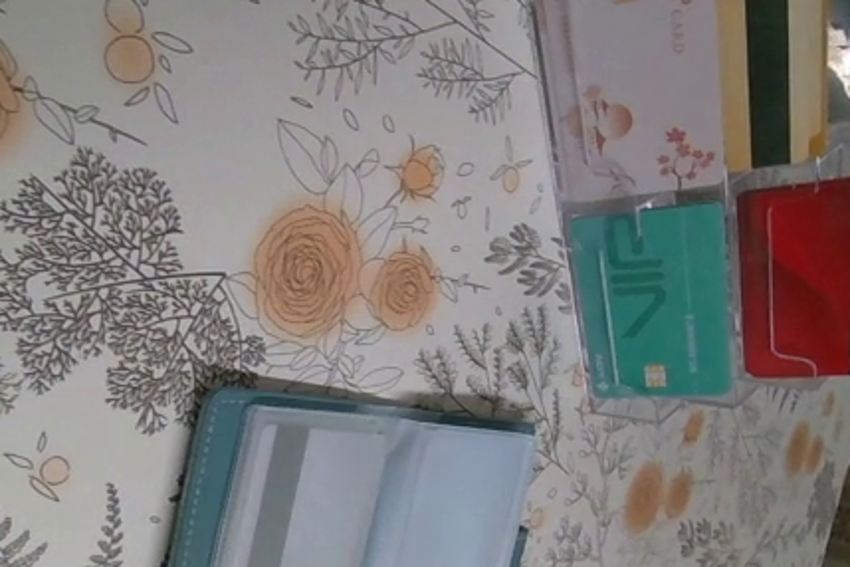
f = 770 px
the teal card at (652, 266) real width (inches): 2.2
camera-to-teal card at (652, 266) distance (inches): 11.9
